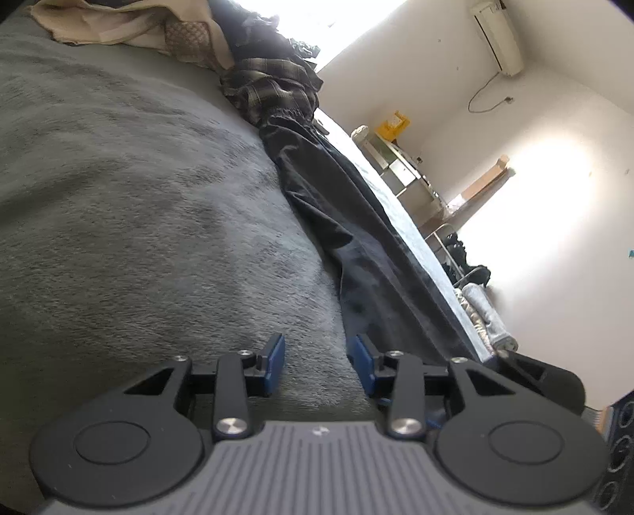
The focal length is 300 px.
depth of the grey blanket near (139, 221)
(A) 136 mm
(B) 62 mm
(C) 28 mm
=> A
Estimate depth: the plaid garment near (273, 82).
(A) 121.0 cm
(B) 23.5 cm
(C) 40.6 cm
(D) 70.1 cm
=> C
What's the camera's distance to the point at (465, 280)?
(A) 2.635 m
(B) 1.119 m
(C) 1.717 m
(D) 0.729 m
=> C
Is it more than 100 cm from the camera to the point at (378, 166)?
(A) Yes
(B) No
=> A
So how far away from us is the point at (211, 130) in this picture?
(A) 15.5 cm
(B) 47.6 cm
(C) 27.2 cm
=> C
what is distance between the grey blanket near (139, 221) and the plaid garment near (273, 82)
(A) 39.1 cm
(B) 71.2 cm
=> A
